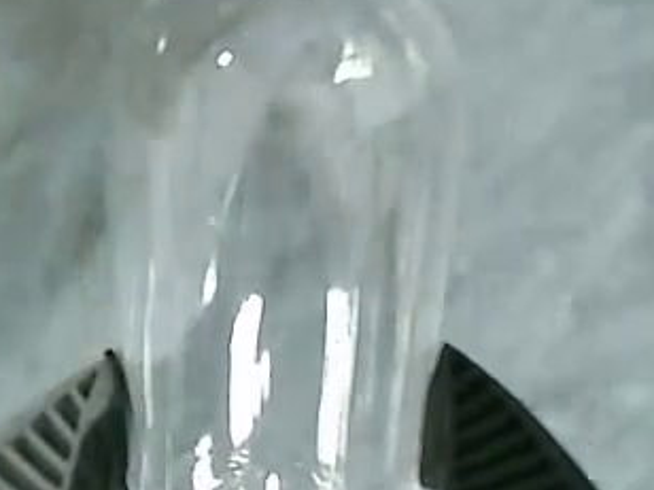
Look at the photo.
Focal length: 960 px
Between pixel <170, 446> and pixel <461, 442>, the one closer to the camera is pixel <461, 442>.
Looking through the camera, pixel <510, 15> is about 13 cm away.
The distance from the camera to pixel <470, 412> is 11 cm.
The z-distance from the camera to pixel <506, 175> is 13 cm.
